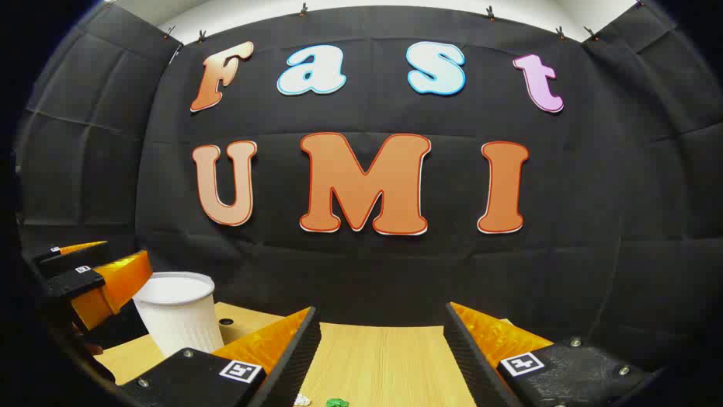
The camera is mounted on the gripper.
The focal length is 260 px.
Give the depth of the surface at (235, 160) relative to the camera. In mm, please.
739
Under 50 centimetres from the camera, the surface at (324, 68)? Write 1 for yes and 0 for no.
0
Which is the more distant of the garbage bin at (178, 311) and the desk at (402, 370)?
desk
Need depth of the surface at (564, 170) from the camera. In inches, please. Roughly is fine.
24
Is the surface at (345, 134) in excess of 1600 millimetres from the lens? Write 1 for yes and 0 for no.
0
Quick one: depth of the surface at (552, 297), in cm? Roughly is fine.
64
